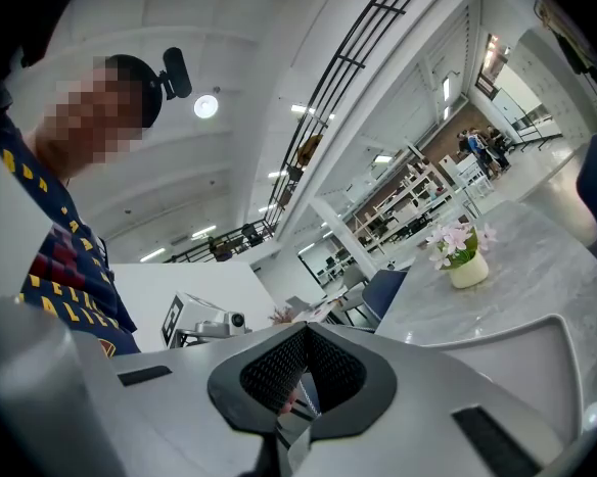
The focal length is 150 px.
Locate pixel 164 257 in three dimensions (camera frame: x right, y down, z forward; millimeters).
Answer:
(-5749, 732, 5443)

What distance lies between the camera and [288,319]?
120.2cm

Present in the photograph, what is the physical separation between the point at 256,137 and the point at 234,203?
366.5cm

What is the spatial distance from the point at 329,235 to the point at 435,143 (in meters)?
5.638

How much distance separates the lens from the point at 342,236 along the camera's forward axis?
3.242 m

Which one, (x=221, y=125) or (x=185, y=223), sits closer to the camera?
(x=221, y=125)

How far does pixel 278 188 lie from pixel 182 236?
4896mm

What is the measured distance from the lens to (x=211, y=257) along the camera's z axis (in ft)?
15.287

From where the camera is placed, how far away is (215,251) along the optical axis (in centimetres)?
462.4

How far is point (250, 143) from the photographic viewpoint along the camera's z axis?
4425 mm

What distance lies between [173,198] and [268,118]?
4279mm

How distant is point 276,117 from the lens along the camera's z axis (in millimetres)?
4046

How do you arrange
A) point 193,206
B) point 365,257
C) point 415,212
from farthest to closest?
point 193,206 > point 365,257 > point 415,212

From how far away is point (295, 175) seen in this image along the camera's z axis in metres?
4.074

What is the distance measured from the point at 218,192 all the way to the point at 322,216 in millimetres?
5072

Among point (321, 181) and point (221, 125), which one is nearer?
point (321, 181)

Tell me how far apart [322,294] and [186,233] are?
21.518 feet

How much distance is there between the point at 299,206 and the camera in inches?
156.26

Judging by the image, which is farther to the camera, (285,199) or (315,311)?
(285,199)

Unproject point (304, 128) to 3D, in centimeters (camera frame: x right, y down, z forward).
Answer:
(10.6, -263.3, 328.3)

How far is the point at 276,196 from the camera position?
480.1 centimetres

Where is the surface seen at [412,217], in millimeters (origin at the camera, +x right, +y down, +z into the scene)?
(1817, -371, 2118)

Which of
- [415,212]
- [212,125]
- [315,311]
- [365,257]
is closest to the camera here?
[315,311]
